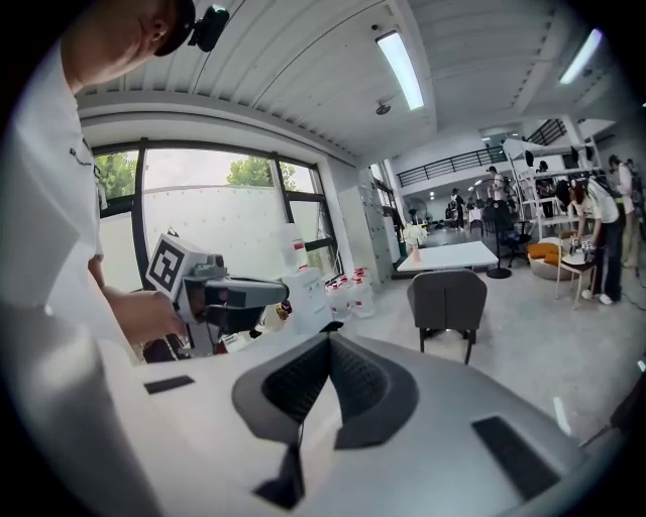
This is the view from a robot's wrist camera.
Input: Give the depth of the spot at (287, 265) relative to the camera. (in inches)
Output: Approx. 57.6 inches
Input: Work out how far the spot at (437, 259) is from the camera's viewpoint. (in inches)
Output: Approx. 41.5 inches
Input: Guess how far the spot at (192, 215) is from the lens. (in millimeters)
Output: Approx. 1204 millimeters
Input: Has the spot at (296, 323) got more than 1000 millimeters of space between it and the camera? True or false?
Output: True
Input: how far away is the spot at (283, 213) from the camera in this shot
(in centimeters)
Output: Approx. 205.6 centimeters
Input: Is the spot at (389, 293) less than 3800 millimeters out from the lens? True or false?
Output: True
